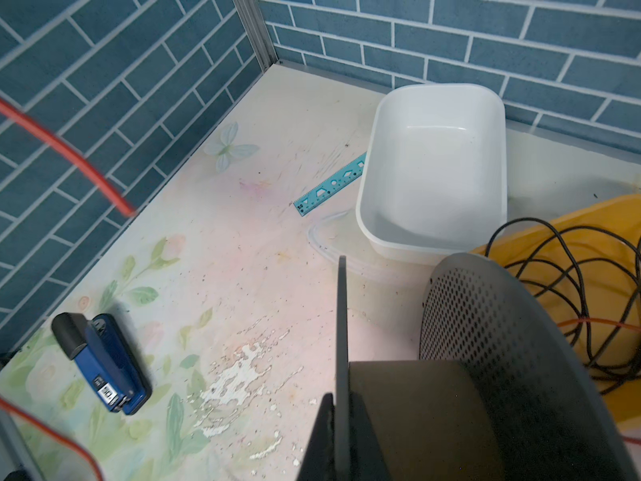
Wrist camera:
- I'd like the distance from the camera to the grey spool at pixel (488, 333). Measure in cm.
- 10.6 cm.
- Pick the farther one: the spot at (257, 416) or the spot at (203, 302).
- The spot at (203, 302).
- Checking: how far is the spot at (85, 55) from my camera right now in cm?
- 42.6 cm.
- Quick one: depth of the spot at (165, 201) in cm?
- 50.8 cm.
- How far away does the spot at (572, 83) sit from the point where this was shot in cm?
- 34.2 cm.
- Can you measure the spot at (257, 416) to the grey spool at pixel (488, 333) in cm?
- 29.8 cm.
